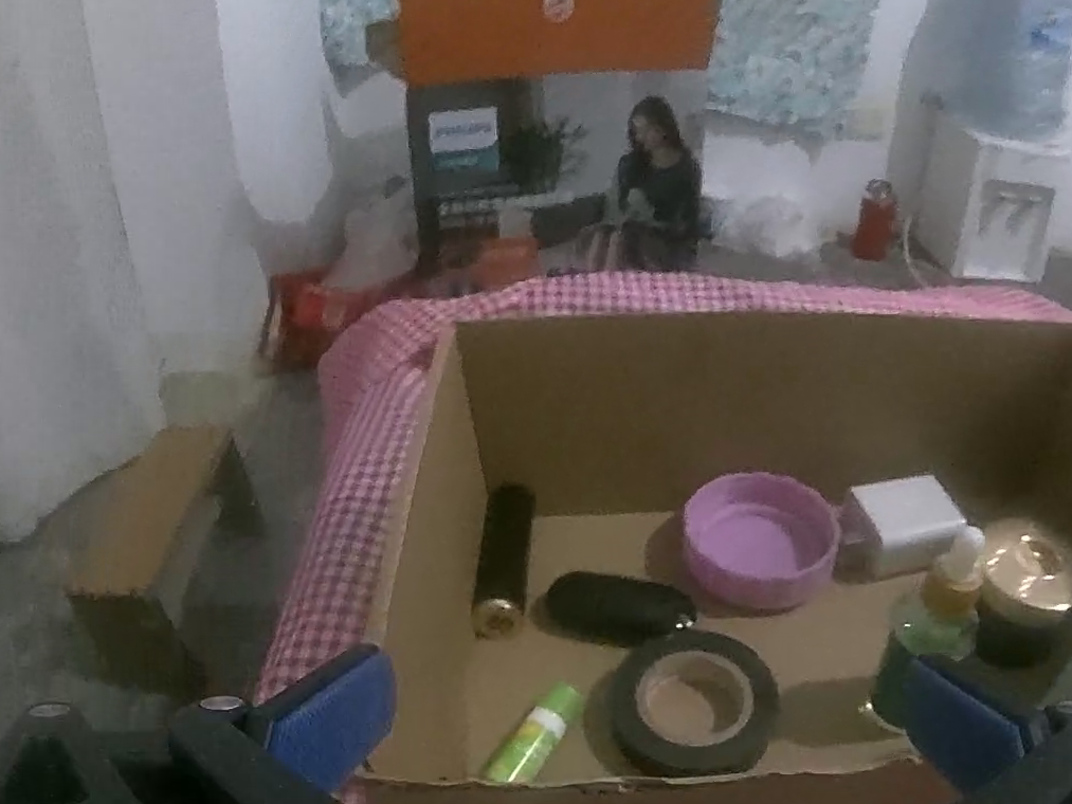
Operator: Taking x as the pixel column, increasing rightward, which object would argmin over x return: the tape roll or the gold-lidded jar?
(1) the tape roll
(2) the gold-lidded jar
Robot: (1) the tape roll
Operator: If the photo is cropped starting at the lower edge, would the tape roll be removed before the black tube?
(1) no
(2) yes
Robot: (2) yes
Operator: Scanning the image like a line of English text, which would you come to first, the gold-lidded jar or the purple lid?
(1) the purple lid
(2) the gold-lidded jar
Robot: (1) the purple lid
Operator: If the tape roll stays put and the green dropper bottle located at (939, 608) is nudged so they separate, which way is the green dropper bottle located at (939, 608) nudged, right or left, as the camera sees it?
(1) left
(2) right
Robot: (2) right
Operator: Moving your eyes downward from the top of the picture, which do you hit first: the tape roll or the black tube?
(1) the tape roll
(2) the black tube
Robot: (2) the black tube
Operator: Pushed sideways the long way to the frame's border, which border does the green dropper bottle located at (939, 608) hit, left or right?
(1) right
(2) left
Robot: (2) left
